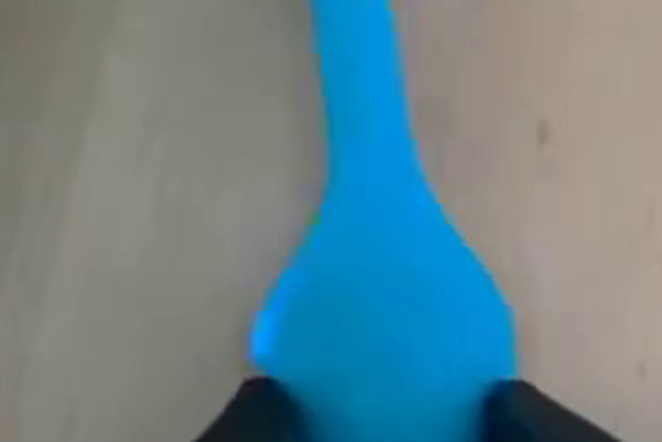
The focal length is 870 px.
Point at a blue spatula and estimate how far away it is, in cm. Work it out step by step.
Location: (384, 322)
Endpoints: (277, 287), (483, 272)
Span in pixels = sqrt((483 - 277)**2 + (287 - 272)**2) = 207 px
Real span ~ 2.2 cm
Distance from the camera = focal length * real span / span in pixels = 870 * 2.2 / 207 = 9.2 cm
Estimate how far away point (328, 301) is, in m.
0.094
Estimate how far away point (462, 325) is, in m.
0.094
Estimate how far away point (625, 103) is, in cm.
10.1
